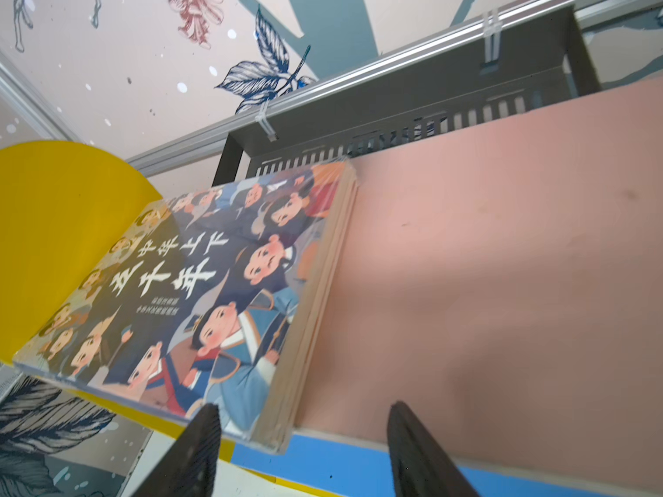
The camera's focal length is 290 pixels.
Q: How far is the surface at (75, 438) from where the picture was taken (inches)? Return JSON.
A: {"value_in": 22.0}
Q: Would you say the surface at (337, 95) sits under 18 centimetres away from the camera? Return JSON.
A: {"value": false}
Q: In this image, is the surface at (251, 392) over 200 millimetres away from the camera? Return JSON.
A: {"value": false}
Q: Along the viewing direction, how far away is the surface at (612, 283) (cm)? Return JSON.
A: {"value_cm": 12.6}
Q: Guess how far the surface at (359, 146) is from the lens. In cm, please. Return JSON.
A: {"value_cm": 38.8}
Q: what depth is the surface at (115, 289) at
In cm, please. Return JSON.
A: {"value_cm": 21.4}
